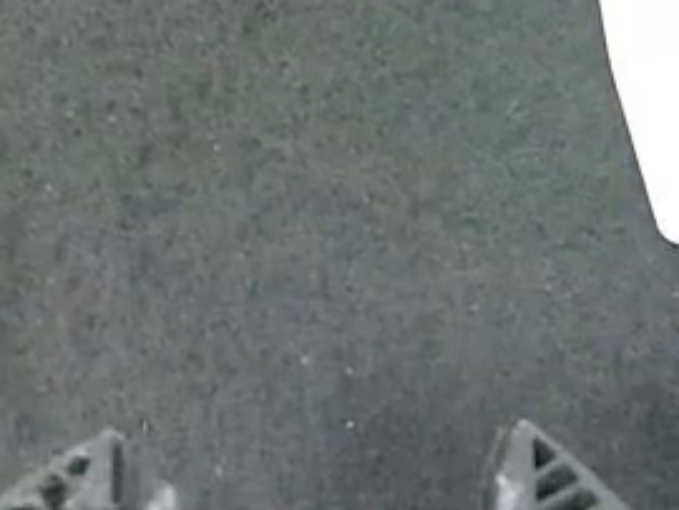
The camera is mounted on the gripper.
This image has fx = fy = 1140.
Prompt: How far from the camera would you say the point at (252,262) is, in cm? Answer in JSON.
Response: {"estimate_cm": 17.8}

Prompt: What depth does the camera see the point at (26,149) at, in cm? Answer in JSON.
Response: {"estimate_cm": 18.6}

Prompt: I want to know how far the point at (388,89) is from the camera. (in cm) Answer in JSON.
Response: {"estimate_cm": 18.9}

